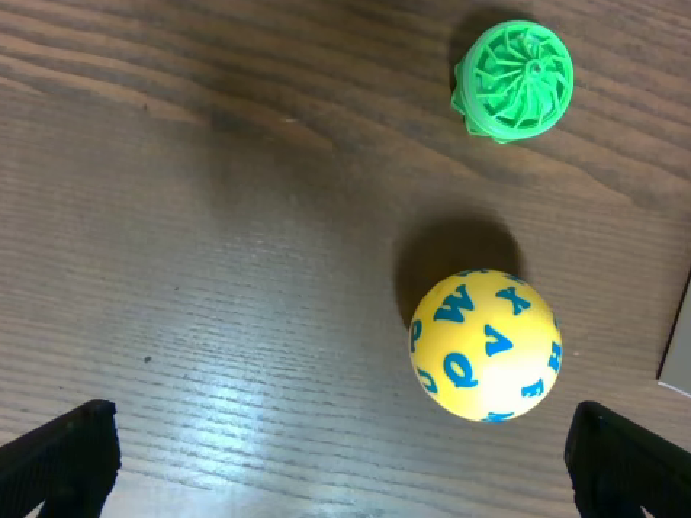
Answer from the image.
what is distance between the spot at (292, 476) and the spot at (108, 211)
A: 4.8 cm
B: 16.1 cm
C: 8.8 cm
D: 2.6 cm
B
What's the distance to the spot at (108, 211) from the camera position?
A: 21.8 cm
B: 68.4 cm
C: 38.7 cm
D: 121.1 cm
A
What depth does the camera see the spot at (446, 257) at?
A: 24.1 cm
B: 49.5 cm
A
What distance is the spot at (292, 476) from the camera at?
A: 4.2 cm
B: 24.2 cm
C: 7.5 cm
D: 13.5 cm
B
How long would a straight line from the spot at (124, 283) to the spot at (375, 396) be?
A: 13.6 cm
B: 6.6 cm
A
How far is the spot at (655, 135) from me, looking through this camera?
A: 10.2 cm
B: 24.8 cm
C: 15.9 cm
B
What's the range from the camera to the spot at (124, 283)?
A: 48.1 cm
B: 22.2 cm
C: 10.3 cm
B
